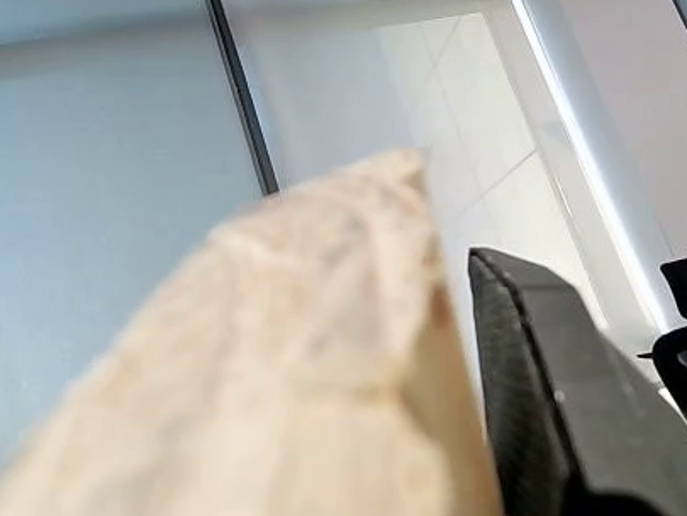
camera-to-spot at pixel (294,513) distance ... 6.5 cm
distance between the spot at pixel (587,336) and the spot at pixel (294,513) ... 4.2 cm
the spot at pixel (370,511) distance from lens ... 6.4 cm
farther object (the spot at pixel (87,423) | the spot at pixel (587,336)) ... The spot at pixel (87,423)
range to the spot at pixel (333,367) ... 8.3 cm
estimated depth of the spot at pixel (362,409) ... 7.4 cm
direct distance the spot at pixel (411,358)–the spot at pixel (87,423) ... 5.8 cm
